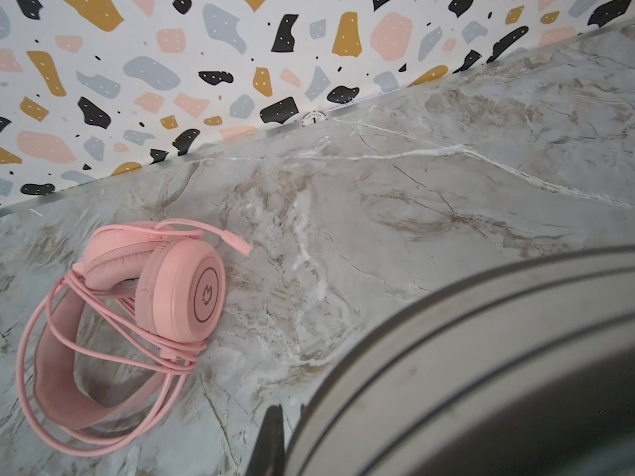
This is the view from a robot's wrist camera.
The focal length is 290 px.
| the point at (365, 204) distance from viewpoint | 37 cm |
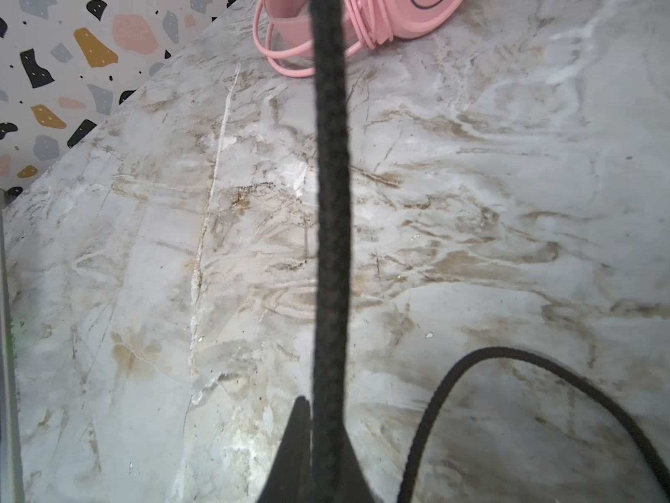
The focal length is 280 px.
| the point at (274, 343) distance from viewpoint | 18 cm |
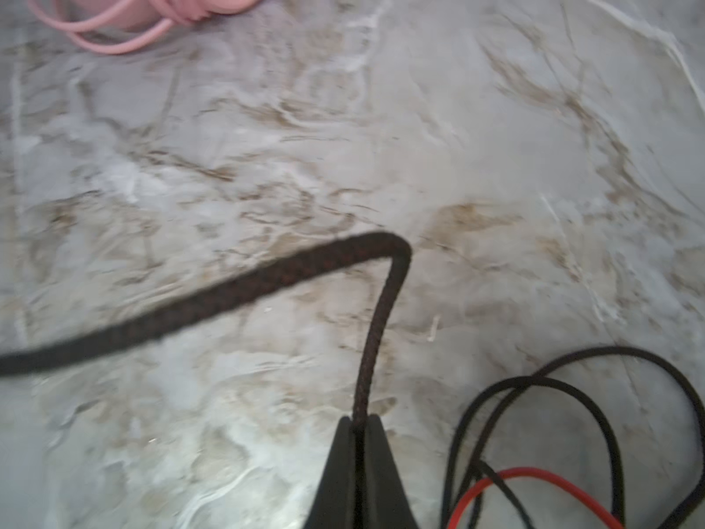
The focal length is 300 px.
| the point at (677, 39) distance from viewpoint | 23 cm |
